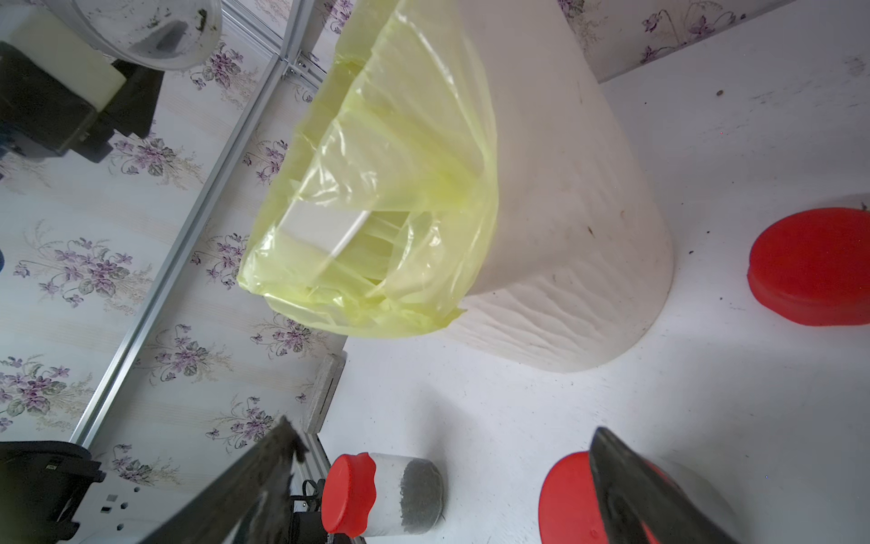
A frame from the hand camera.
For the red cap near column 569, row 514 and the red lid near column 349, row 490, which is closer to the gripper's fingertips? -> The red cap
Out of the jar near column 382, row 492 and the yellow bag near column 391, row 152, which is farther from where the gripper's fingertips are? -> The jar
